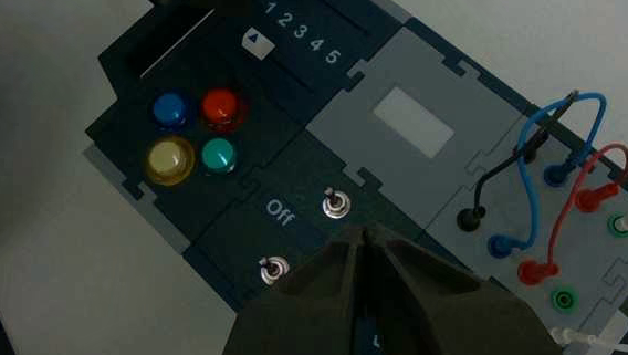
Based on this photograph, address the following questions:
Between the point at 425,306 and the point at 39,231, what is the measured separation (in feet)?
1.312

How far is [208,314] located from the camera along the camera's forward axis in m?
0.364

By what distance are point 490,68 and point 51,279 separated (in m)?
0.393

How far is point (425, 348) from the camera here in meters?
0.078

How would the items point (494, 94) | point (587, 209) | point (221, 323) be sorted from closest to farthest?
point (587, 209) → point (494, 94) → point (221, 323)

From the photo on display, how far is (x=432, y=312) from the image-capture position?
0.080m

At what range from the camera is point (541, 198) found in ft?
0.911

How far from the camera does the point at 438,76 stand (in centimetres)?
30.4

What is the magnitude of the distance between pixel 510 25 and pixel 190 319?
0.349 metres

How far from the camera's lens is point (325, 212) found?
290 mm

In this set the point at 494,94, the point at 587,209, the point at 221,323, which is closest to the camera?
the point at 587,209

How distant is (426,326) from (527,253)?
222 millimetres

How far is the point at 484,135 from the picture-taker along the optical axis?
0.955ft

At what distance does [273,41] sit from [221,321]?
209 millimetres

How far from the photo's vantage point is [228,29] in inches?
12.90

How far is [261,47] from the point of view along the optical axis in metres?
0.311

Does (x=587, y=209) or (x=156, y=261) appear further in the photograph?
(x=156, y=261)

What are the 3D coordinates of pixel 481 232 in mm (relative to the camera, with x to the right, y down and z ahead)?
(100, 33, 277)

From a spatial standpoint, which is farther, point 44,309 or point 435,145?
point 44,309

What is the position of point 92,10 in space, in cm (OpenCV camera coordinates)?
(-20.8, -15.8, 44.5)

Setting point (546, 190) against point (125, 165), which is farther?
point (125, 165)

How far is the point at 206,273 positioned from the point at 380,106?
0.494 ft

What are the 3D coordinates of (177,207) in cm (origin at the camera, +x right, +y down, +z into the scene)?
(-8.5, 1.8, 30.0)
